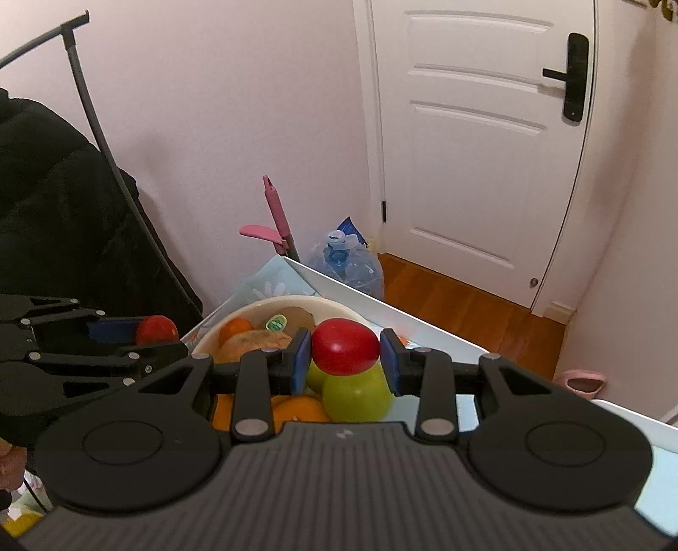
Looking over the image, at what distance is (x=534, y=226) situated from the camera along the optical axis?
1.002 meters

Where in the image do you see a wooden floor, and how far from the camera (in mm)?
(458,305), 1304 mm

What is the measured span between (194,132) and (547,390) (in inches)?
32.16

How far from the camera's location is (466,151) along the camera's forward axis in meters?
1.020

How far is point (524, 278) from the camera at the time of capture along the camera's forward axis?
3.789ft

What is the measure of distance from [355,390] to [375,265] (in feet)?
2.622

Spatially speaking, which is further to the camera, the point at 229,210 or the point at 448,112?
the point at 448,112

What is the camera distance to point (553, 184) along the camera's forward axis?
86.8cm

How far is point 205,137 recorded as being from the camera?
0.702m

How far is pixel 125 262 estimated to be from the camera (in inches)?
19.21

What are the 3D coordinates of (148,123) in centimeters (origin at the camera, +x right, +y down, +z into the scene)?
(-43.7, -30.9, 56.5)

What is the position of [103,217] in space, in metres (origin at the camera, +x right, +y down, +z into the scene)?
(-0.432, -0.077, 0.446)

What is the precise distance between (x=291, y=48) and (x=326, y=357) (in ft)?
3.126

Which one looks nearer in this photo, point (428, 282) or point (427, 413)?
point (427, 413)

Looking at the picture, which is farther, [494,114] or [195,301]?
[494,114]

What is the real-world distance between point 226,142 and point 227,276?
405 millimetres

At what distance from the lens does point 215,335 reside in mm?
314

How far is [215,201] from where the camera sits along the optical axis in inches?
31.62

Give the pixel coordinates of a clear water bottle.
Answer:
(348,267)

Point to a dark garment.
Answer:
[55, 212]
